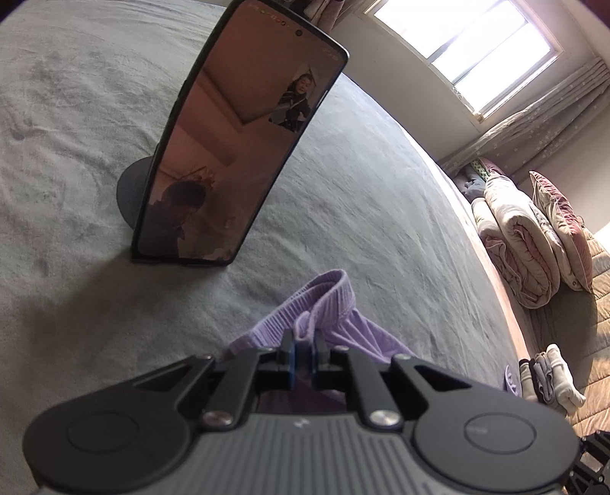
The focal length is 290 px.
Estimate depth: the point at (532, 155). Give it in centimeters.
About 178.3 centimeters.
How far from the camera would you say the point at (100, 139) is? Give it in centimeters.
I'd estimate 17.2 centimeters.
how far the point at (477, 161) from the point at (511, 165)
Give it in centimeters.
The distance is about 45.6 centimeters.
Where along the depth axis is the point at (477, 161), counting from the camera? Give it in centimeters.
191.0 centimeters, roughly.
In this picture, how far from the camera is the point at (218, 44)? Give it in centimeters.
It's about 9.6 centimeters away.
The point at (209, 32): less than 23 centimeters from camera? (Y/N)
N
